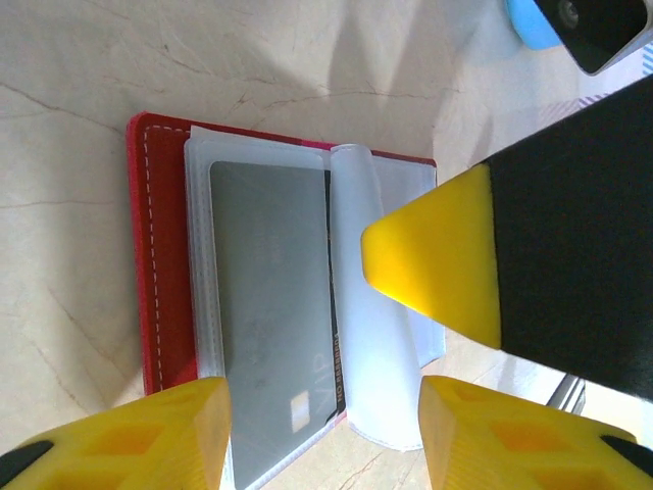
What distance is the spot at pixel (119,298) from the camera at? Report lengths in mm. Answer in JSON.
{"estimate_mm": 93}

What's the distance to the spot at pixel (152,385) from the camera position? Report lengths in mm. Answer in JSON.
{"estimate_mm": 94}

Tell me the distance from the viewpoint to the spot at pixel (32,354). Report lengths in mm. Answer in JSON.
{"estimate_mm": 80}

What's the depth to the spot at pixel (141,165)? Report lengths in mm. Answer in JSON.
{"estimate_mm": 92}

